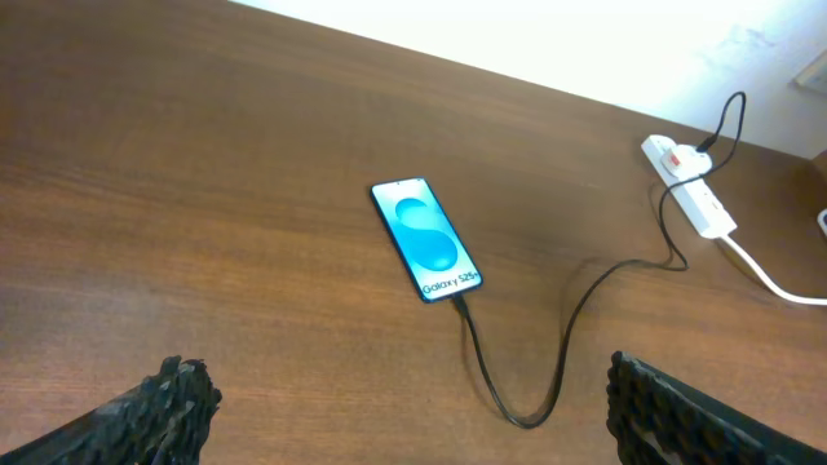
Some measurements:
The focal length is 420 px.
<question>Tell me which way, left or right, the TCP should go for the phone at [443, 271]. Tell me briefly.</question>
<answer>I'd say right.</answer>
<question>Would the phone remain out ahead of the end effector after it moves 200 millimeters forward? Write 1 for yes and 0 for no.</question>
<answer>1</answer>
